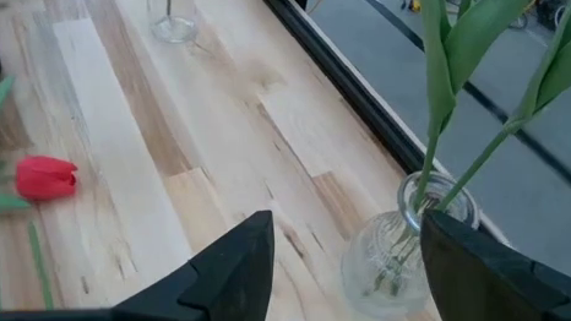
Determine whether the spot at pixel <468, 152> is positioned at a distance of less than 3000mm from the camera. Answer: yes
What's the range from the camera to the spot at pixel <82, 287>? Measure in millimetres. Roughly is fine. Digits only. Answer: 309
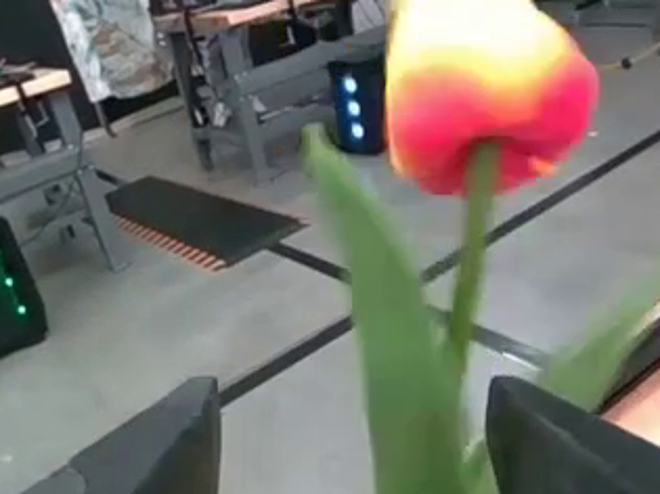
Determine whether the spot at pixel <353, 400> is positioned at a distance of less than 3000mm from the camera. Answer: yes
What's the range from the camera to the spot at pixel <22, 388>? Measure in millimetres. Roughly is fine. Digits only. Answer: 2184
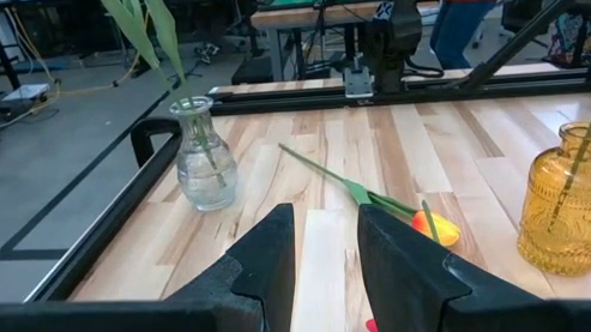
Determine whether the spot at pixel <318, 25> is positioned at a distance of less than 2600mm from the camera. Answer: yes
What's the range from the camera to the spot at pixel <35, 142>? Measure in millimetres. Roughly is fine. Digits only. Answer: 3009
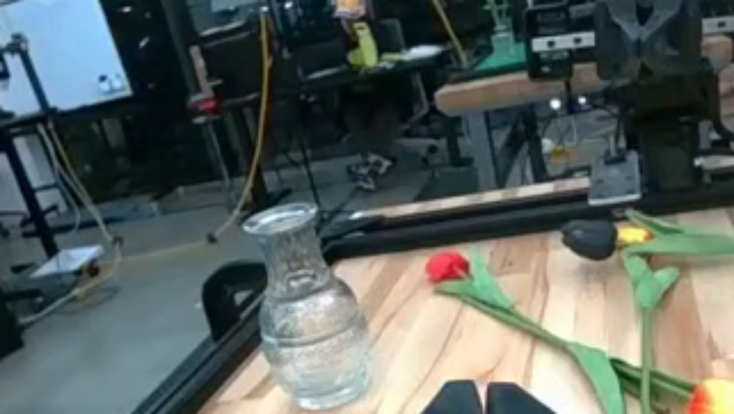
Determine whether the spot at pixel <200, 161> is positioned at a distance of less than 3000mm from the camera. Answer: no
What's the range from the camera to the spot at pixel <337, 113>? Measure in millimetres. Roughly is fine. Digits only. Answer: 4476
